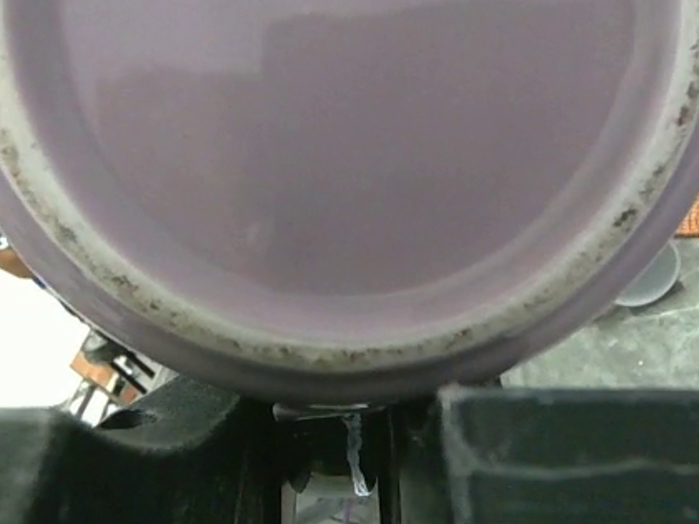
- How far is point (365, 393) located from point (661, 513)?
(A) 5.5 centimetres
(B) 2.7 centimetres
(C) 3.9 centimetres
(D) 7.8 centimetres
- C
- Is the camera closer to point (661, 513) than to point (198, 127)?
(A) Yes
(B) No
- A
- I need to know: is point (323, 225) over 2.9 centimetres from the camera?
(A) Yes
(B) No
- A
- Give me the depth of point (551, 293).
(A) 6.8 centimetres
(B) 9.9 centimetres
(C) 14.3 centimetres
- A
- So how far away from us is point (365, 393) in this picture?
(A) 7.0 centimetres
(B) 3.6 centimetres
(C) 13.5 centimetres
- A
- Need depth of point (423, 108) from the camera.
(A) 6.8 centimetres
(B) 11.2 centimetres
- A
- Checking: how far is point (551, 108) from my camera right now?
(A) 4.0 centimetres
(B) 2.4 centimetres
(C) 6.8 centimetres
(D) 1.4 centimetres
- C
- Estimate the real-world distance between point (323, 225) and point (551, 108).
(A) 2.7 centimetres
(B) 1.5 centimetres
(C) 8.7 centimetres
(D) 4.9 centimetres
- A
